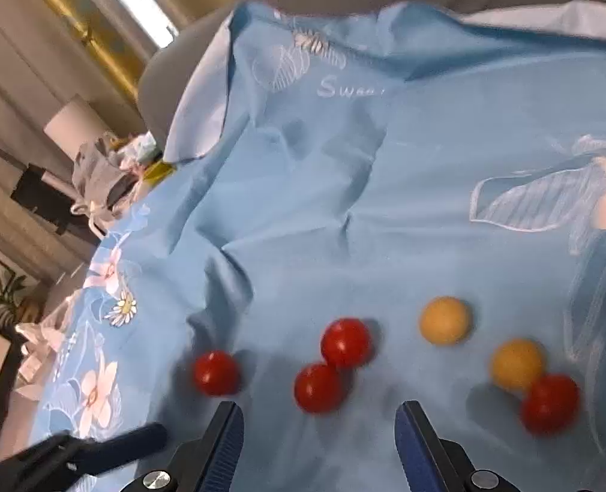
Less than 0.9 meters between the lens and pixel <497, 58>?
yes
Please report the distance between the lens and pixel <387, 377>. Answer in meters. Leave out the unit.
0.188
